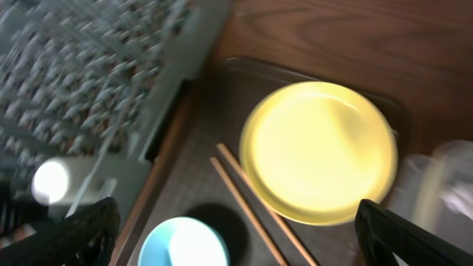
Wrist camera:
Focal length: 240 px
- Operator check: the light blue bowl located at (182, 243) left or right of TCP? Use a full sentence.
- The lateral correction needed for the light blue bowl located at (182, 243) is to the left.
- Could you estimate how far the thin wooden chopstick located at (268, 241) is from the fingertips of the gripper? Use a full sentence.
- The distance separating the thin wooden chopstick located at (268, 241) from the fingertips is 24.6 cm.
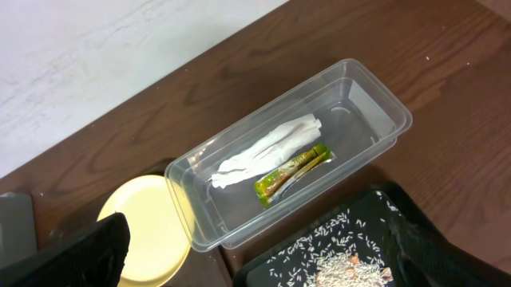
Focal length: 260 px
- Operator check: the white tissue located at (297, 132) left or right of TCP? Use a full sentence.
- The lateral correction needed for the white tissue located at (297, 132) is to the right.
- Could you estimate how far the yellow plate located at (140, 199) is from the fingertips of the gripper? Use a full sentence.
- The distance separating the yellow plate located at (140, 199) from the fingertips is 43.3 cm.
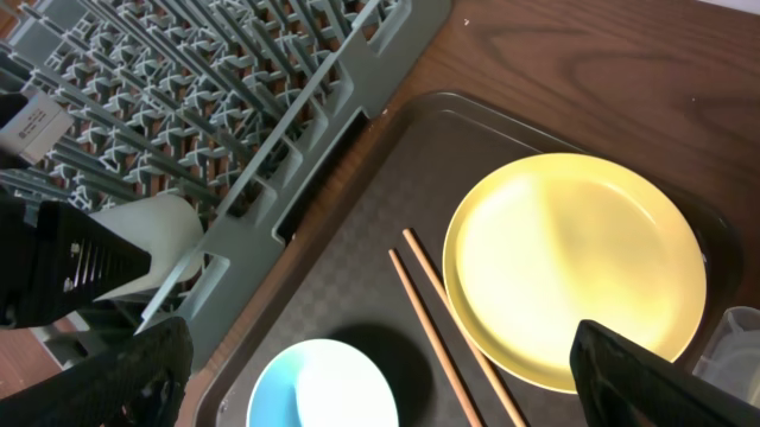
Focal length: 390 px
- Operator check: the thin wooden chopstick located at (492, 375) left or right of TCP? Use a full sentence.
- The lateral correction needed for the thin wooden chopstick located at (492, 375) is to the right.
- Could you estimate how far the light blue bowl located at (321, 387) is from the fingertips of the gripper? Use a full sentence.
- The distance separating the light blue bowl located at (321, 387) from the fingertips is 26.7 cm.
